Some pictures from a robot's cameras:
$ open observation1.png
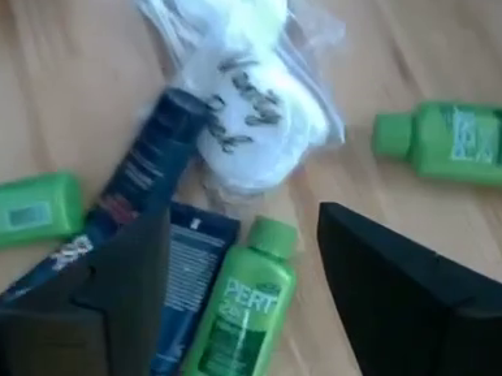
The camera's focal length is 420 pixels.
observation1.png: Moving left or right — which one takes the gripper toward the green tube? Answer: right
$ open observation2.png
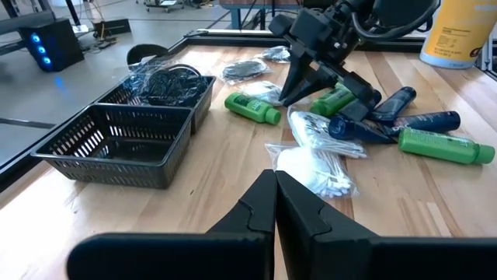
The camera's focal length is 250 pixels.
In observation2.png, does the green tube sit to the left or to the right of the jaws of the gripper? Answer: right
